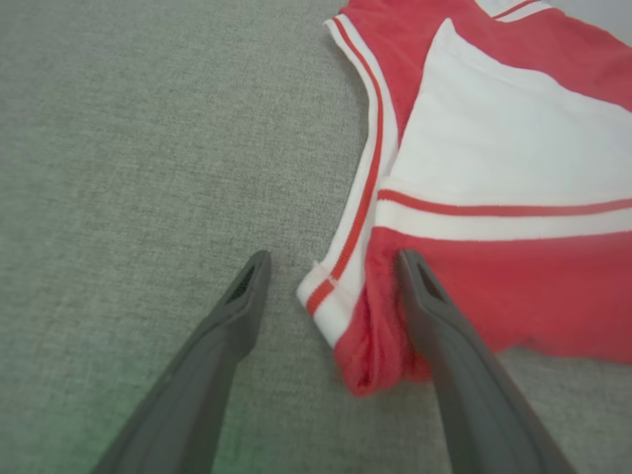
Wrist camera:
Which has the lower depth value, the spot at (97, 420) or the spot at (600, 40)?
Answer:
The spot at (97, 420).
closer to camera: the spot at (179, 183) or the spot at (172, 37)?
Answer:
The spot at (179, 183).
Depth to the spot at (517, 280), please. A rough figure will do.
Answer:
11 centimeters.
Which is farther out, the spot at (41, 332) or the spot at (607, 271)?
Answer:
The spot at (607, 271).
What's the distance between the spot at (172, 37) and the spot at (179, 183)? A rough figure will do.
Answer:
8 centimeters.
What is the Euclidean distance between the spot at (607, 271) and the spot at (517, 280)? A rough figure will do.
Answer:
4 centimeters.
How far from the spot at (97, 420) is the spot at (41, 332)? A rough figure will do.
Answer:
3 centimeters.
